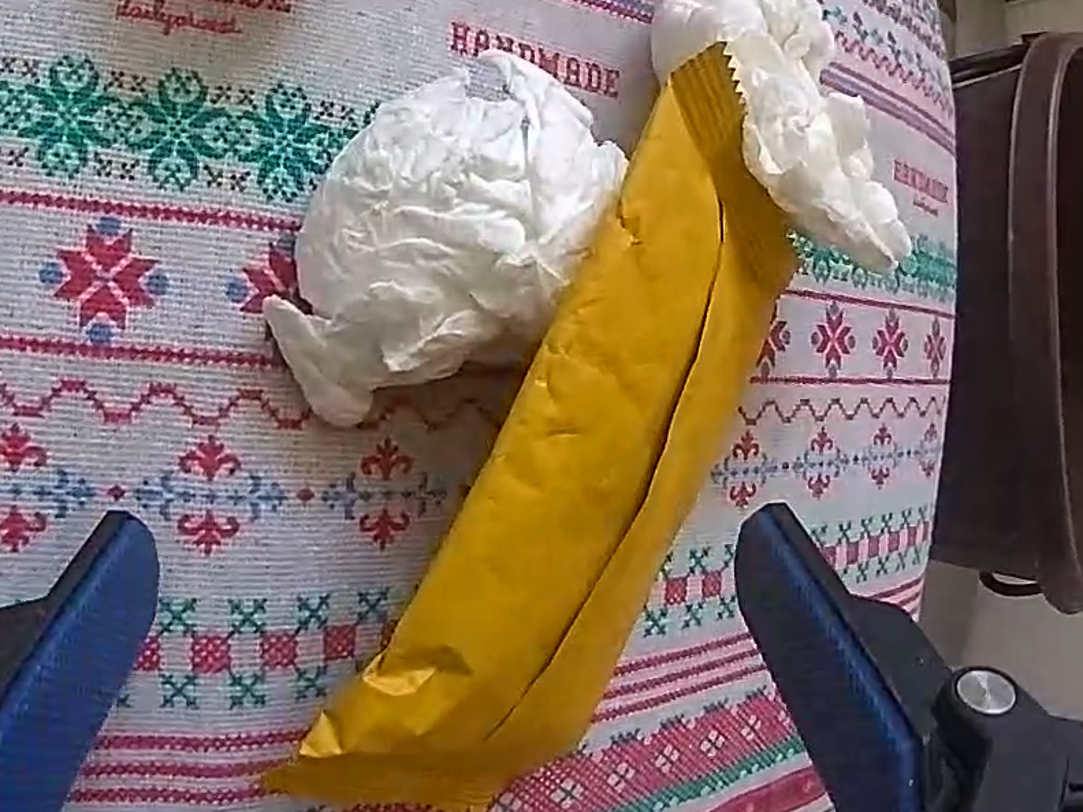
Since the brown trash bin near (1052,276) won't move, the white tissue near (451,220) must go to the right in the image to meet it.
If the yellow wrapper near (490,677) were picked up and set down at the brown trash bin near (1052,276), it would have traveled across the image to the right.
Pushing the yellow wrapper near (490,677) to the brown trash bin near (1052,276) moves it, in depth from the camera, farther
the brown trash bin near (1052,276) is the destination; in depth from the camera, the white tissue near (451,220) goes farther
The white tissue near (451,220) is the target; the vertical direction the yellow wrapper near (490,677) needs to travel in the image is up.
